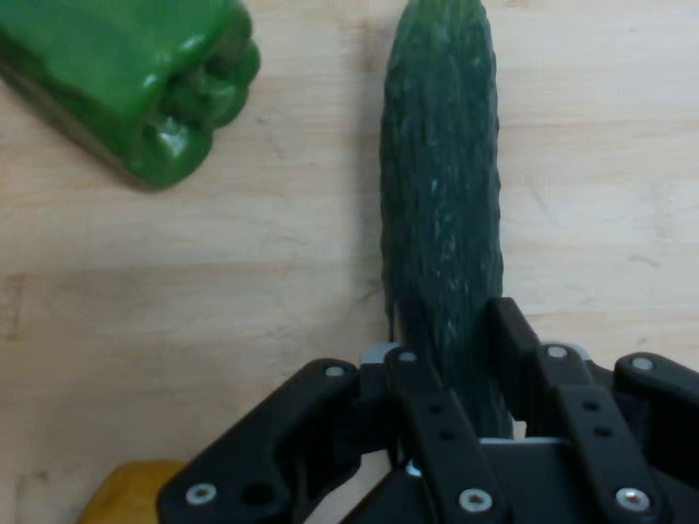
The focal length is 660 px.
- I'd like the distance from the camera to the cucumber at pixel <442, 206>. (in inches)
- It's roughly 7.5 inches from the lens.
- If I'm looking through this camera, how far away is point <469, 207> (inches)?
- Around 7.5 inches.
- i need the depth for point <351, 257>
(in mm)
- Around 242 millimeters.
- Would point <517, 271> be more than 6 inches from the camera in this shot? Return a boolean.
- true
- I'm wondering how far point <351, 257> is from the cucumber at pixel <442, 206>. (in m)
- Looks like 0.060 meters.
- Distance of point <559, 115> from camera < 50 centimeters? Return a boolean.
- true
